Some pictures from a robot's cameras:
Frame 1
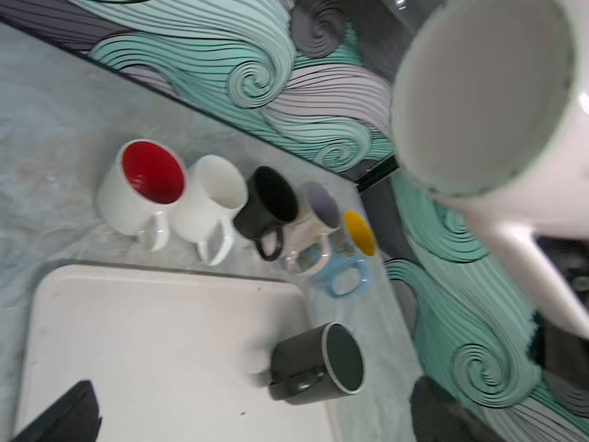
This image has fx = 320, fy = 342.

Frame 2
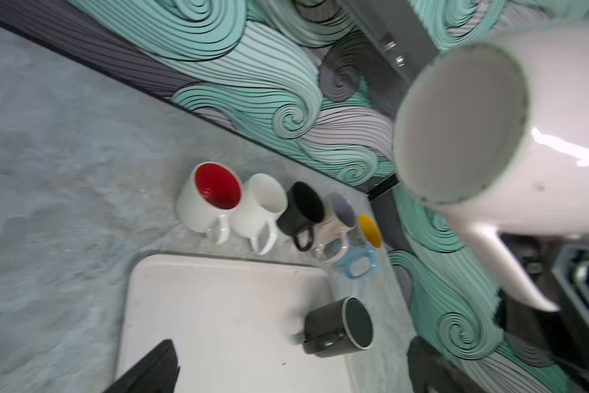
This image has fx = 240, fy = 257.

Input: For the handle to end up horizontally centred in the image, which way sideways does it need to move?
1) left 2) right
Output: 1)
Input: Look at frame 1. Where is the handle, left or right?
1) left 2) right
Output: 2)
